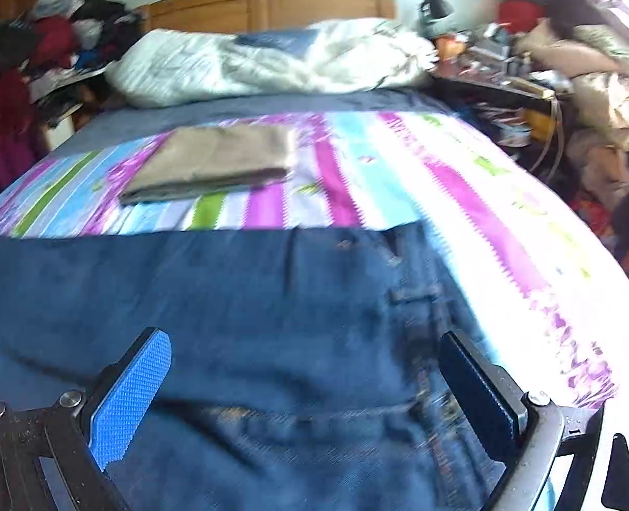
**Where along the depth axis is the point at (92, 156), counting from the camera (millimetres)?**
704 mm

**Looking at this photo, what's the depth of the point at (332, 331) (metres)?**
0.277 m

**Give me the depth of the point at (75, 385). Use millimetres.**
214 mm

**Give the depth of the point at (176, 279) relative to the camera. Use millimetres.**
322 mm

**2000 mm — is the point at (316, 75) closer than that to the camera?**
Yep

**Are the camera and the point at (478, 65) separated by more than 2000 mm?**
Nope

